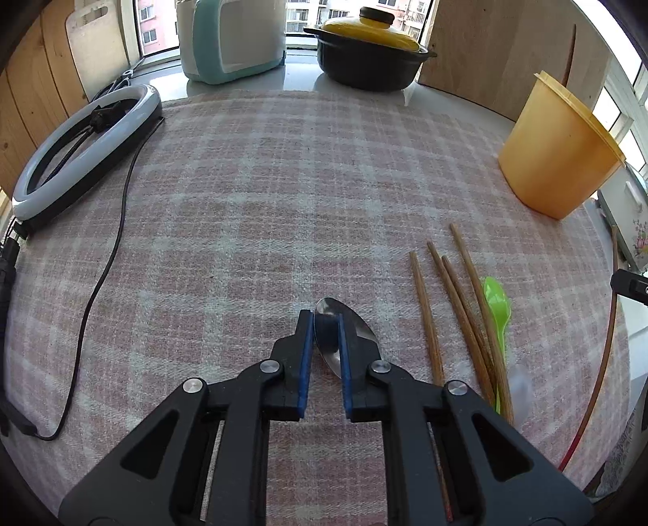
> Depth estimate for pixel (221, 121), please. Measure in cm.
approx. 21.4cm
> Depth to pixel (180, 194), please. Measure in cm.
approx. 16.4cm
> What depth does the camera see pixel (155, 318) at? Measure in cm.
approx. 12.0cm
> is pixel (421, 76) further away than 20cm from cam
yes
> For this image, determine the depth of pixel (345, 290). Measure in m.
approx. 0.144m
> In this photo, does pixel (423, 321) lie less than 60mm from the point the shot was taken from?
no
